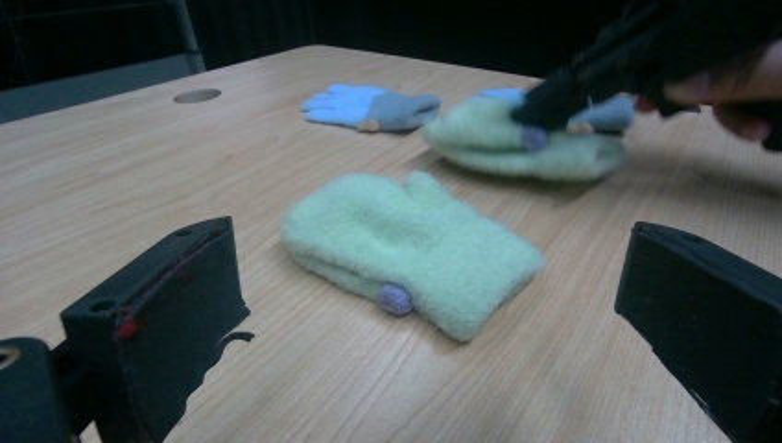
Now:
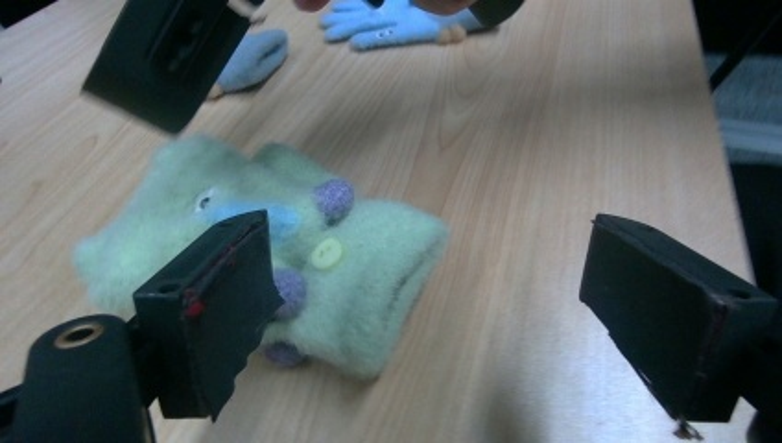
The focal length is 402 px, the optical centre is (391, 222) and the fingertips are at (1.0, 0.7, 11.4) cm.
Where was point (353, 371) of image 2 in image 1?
[449, 332]
